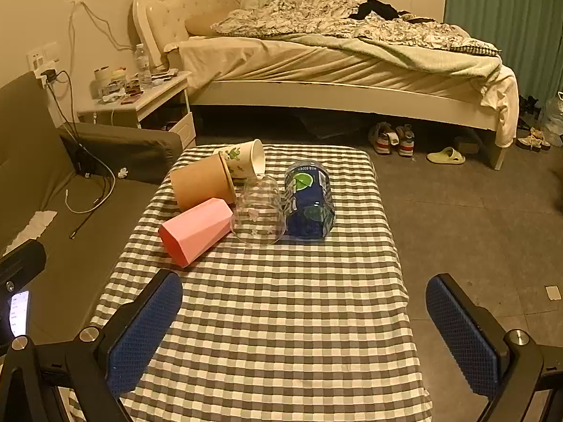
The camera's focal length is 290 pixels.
* **estimated depth of the blue bottle-like container:** 38.2 cm
* **gripper opening for the blue bottle-like container:** 6.7 cm
* **sensor-to-brown paper cup seen at (204, 179) distance:** 40.9 cm
* **true length of the blue bottle-like container:** 12.0 cm
